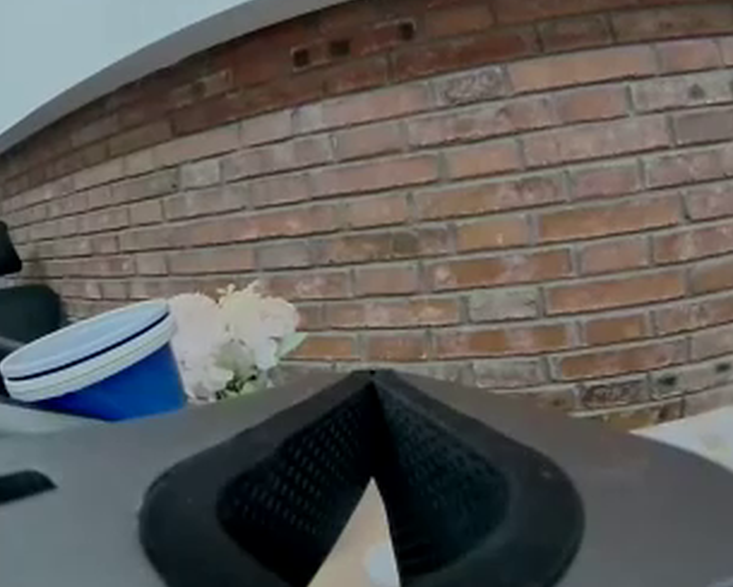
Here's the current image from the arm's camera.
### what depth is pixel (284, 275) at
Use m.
Depth: 0.670 m.

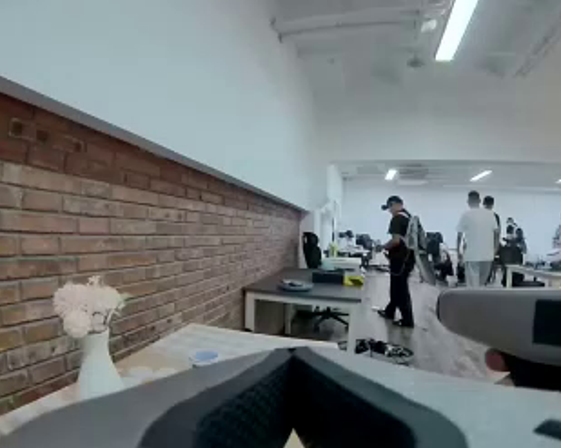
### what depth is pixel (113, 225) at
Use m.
Depth: 0.847 m.

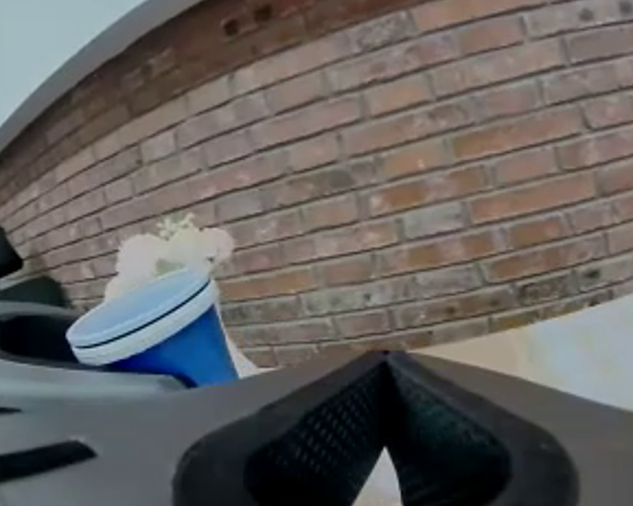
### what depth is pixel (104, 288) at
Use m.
Depth: 0.968 m.

